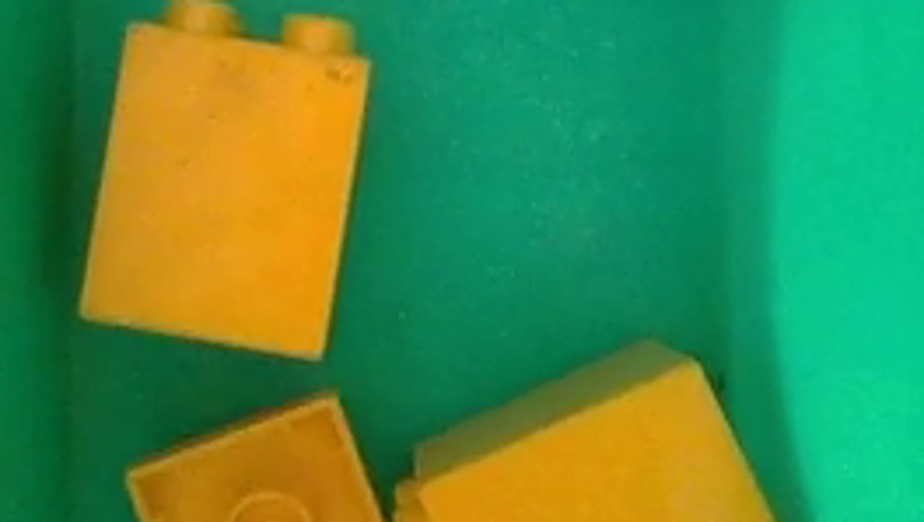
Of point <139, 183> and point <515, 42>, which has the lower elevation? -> Point <515, 42>
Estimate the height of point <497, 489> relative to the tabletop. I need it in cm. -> 3.5 cm
